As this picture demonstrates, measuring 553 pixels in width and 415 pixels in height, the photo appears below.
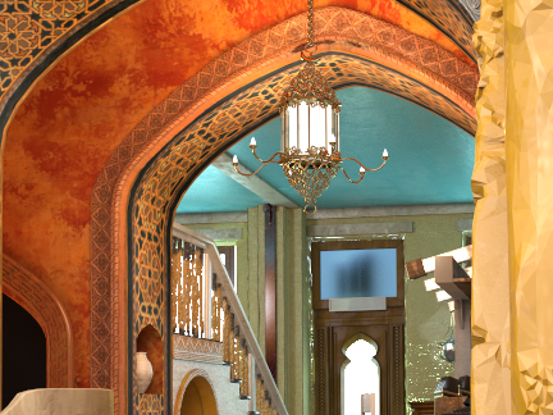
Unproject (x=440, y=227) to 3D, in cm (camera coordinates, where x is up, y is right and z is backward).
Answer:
(-28, 256, -1758)

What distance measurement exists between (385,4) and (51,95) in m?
3.12

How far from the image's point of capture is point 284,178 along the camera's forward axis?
52.3 ft

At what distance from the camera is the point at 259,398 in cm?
1444

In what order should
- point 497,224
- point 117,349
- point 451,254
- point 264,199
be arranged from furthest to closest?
point 264,199 → point 451,254 → point 117,349 → point 497,224

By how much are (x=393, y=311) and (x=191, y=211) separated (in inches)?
142

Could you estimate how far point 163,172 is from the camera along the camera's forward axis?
36.0ft

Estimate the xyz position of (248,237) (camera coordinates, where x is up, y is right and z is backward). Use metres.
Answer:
(-0.49, -0.42, -18.04)

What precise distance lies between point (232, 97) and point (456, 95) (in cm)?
210

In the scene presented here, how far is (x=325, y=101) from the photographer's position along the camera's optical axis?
29.8ft

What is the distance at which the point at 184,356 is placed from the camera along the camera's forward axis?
1165cm

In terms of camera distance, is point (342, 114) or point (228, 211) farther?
point (228, 211)

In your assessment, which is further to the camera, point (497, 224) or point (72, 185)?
point (72, 185)

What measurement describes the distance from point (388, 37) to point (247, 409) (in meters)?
5.46

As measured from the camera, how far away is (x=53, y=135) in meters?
10.8

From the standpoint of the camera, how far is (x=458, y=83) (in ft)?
32.5

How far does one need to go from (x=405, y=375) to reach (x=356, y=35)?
28.2 ft

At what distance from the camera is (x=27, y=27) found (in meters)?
8.06

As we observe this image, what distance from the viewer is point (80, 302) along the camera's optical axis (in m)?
10.5

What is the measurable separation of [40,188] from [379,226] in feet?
26.1

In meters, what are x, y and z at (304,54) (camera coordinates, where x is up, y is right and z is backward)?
(1.23, 0.22, -9.38)

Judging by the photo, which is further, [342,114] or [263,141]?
[263,141]

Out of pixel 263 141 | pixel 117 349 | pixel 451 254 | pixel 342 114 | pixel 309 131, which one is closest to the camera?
pixel 309 131
